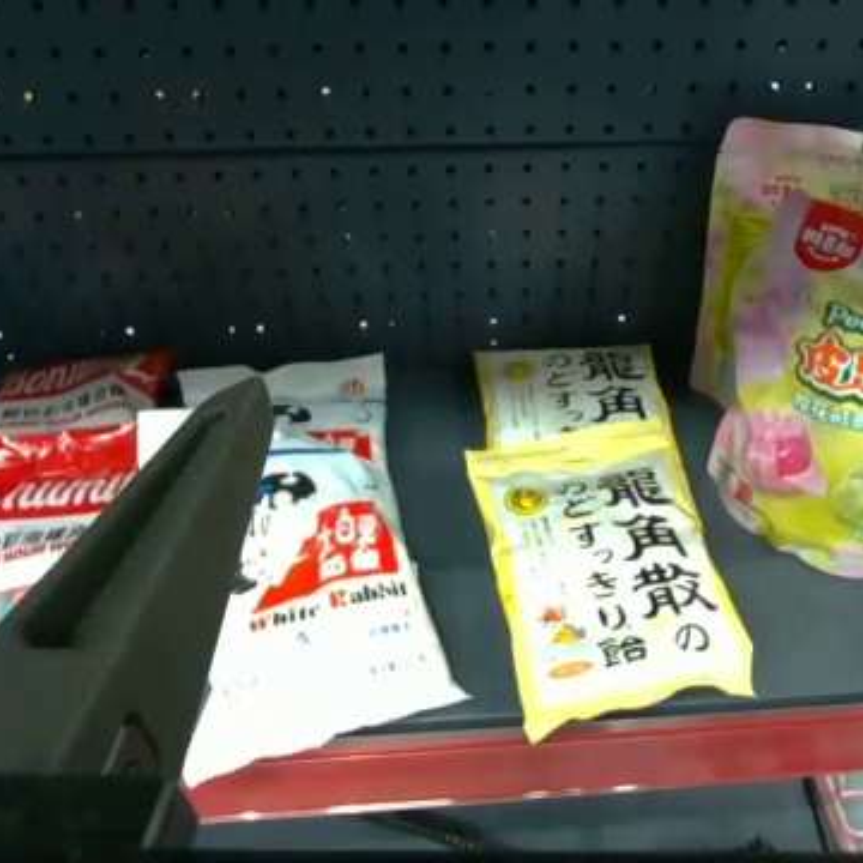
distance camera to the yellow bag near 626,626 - 362 mm
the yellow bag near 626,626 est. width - 103 mm
